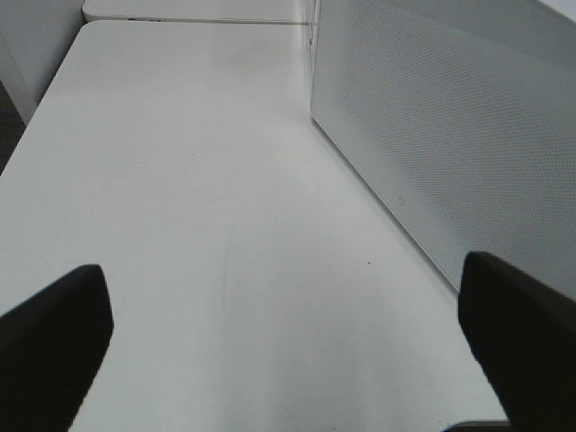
<question>Please report the distance between the lens and the surface at [563, 328].
a. 8.2 centimeters
b. 14.6 centimeters</question>
<answer>a</answer>
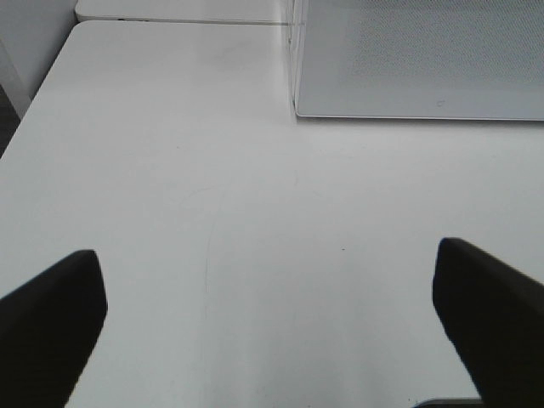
<question>Please report the distance between the lens and the surface at [524, 161].
a. 104.4 centimeters
b. 50.2 centimeters</question>
<answer>b</answer>
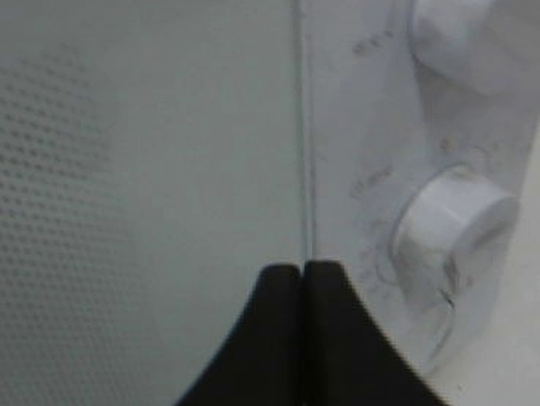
<question>Please report the distance between the lens and the surface at [352, 256].
a. 21.0 centimeters
b. 37.7 centimeters</question>
<answer>a</answer>
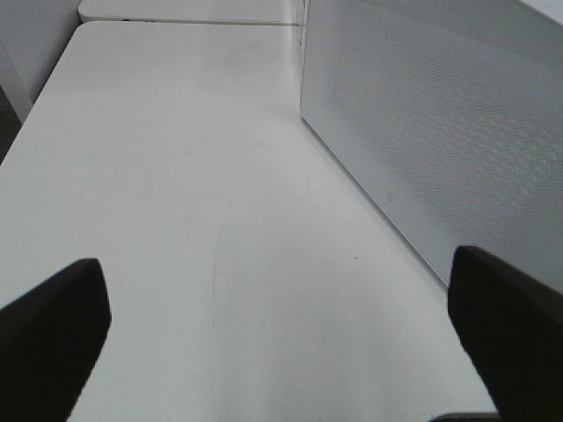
<question>Please report the distance between the lens and the surface at [233, 222].
a. 44.0 centimeters
b. 89.0 centimeters</question>
<answer>a</answer>
